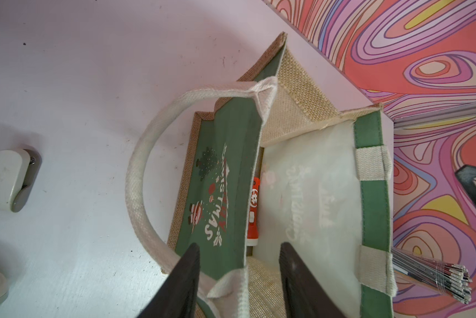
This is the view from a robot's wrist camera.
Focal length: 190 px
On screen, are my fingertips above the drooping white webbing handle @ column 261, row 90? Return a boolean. False
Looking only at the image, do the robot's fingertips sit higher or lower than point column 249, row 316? Higher
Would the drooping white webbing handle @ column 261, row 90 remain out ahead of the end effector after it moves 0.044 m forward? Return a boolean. True
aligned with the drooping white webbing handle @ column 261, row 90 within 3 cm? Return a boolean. False
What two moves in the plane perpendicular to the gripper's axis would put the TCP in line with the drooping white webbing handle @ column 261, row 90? 0.017 m to the right, 0.062 m up
